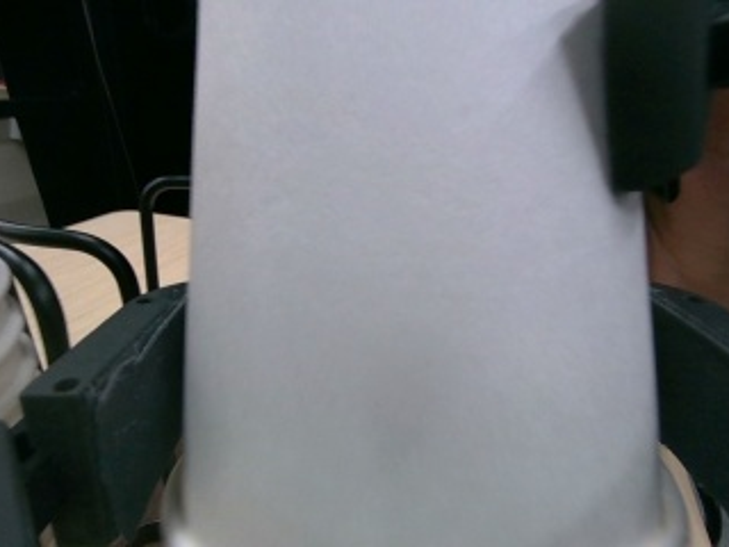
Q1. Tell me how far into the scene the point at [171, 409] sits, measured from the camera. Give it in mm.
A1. The camera is 79 mm from the point at [171, 409].

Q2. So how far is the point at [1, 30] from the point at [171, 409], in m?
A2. It's about 1.468 m.

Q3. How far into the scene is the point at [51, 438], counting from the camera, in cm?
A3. Close to 6.0 cm.

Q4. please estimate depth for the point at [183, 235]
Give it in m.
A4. Approximately 0.551 m.

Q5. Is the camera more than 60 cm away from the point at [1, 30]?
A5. Yep.

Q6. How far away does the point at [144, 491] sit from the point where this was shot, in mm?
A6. Estimated at 71 mm.

